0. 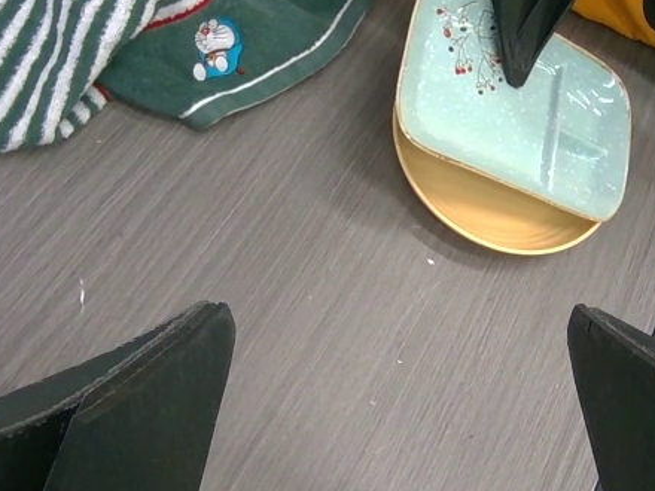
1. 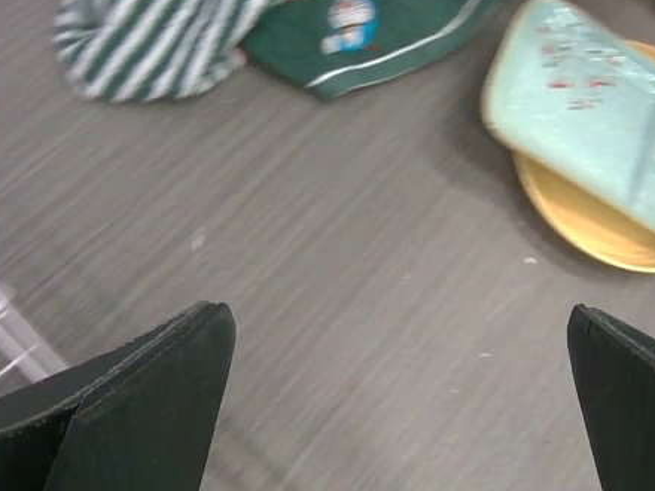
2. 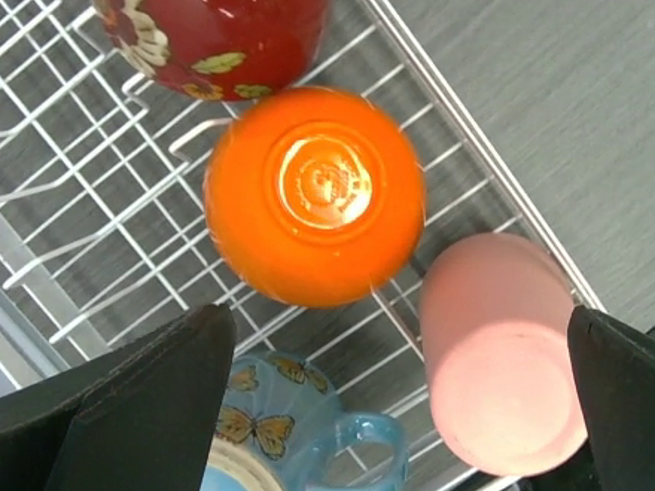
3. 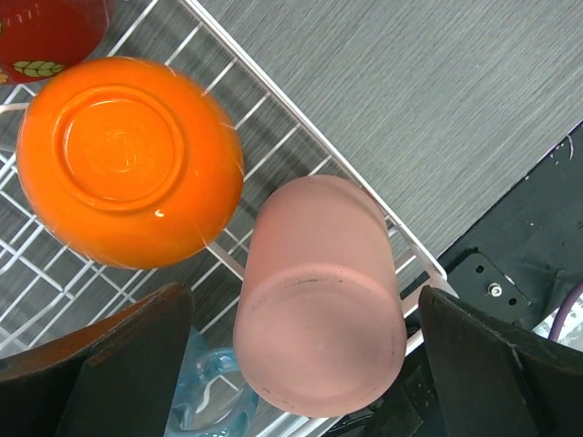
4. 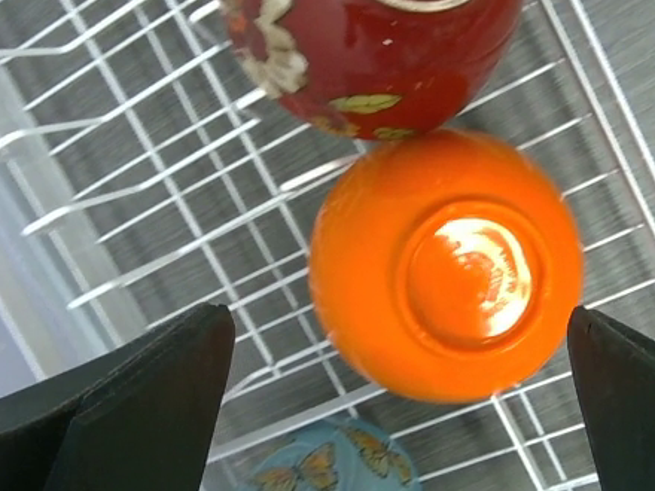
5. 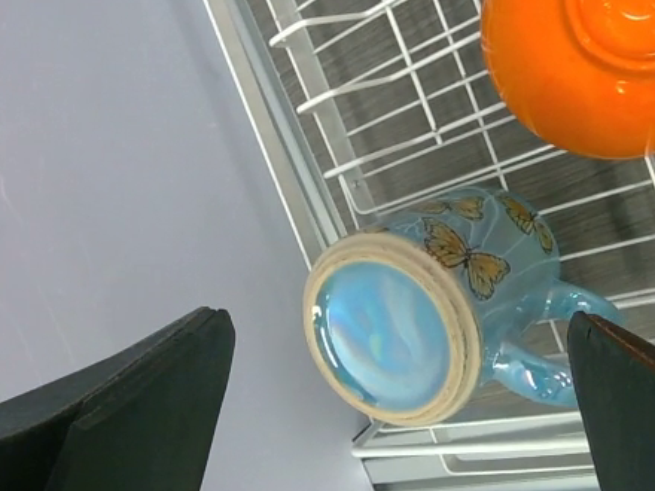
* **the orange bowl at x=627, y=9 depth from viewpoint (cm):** 19.6
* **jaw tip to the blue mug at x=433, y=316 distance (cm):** 7.0
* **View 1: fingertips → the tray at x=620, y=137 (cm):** 36.3
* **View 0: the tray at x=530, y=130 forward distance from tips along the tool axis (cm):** 27.0
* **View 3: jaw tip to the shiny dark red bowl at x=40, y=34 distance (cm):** 16.5
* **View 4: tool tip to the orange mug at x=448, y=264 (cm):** 5.3
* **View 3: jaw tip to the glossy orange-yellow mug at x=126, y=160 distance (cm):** 10.1
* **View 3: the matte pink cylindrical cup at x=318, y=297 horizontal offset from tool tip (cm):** right by 0.5
